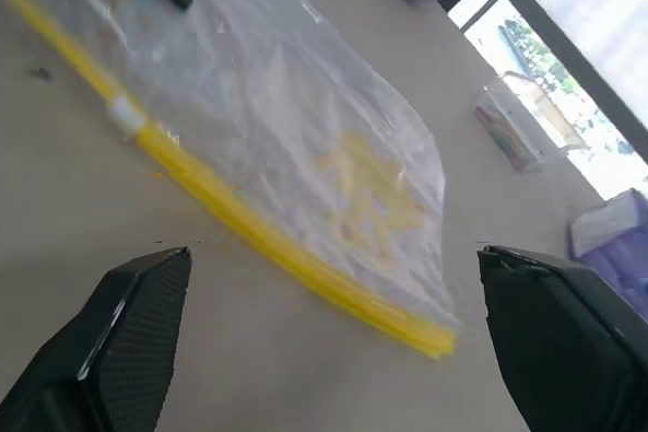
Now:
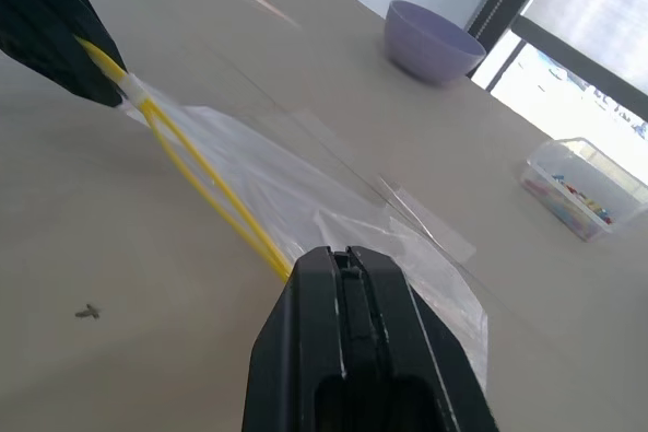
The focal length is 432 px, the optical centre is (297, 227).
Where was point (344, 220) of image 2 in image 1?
[315, 85]
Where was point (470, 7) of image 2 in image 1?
out of view
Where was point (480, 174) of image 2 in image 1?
[440, 92]
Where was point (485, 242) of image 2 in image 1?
[435, 145]
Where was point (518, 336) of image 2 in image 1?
[451, 221]
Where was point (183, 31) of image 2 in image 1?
out of view
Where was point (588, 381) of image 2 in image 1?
hidden
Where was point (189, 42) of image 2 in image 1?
out of view
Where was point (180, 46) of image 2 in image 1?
out of view
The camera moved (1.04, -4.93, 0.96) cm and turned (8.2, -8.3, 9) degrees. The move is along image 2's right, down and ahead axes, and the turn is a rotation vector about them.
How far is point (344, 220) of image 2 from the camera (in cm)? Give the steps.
Same point in image 1: (315, 85)
Lens distortion: small
With the camera's turn undone = (315, 85) rotated by (-8.2, 8.3, -9) degrees = (359, 143)
Shift in y = 143 - 220 = -77 px
Pixels from centre = 143 - 227 = -84 px
Depth = (focal length * move down - pixels from centre * move ahead) / shift = (432 * (-4.93) - (-84) * 0.96) / (-77) = (-2129.76 - (-80.64)) / (-77) = -2049.12 / (-77) = 26.6 cm
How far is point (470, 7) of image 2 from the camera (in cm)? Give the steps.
Same point in image 1: out of view, so can't triangulate
Depth by eye: about 82.6 cm
